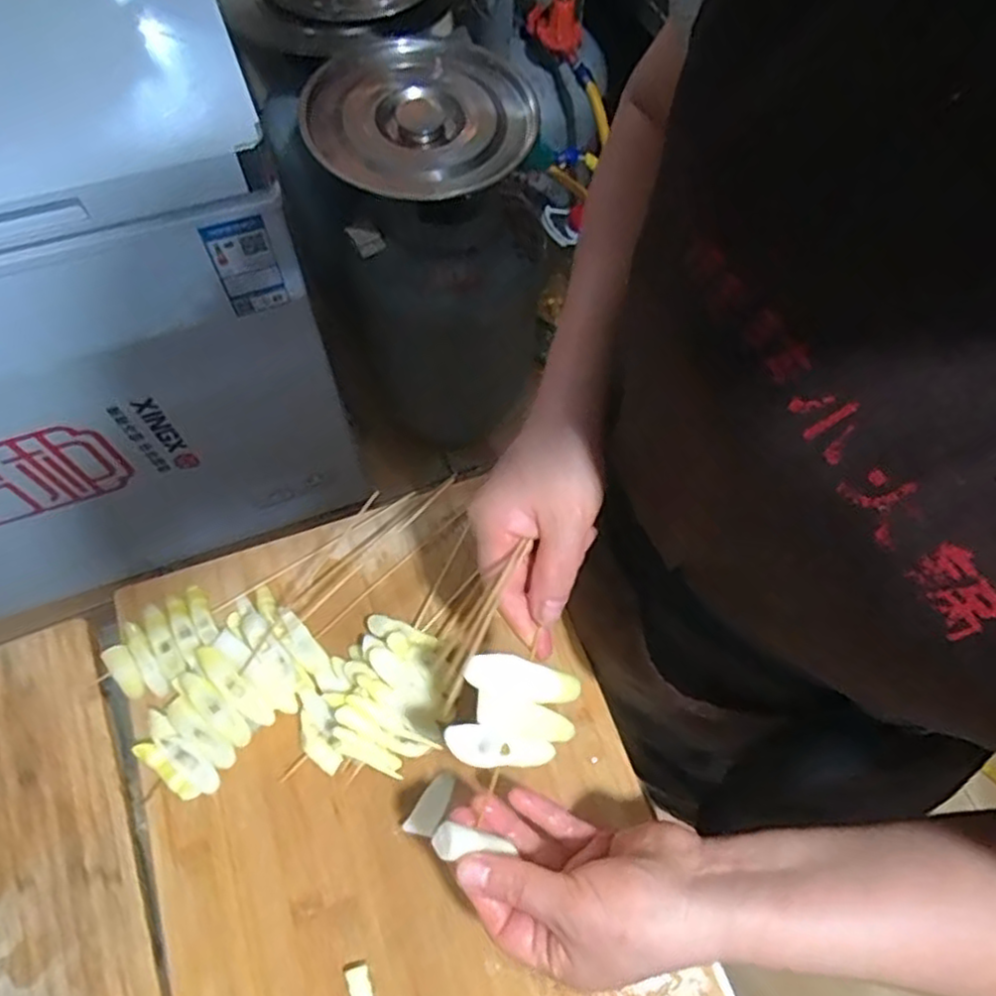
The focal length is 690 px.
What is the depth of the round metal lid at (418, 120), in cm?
87.1
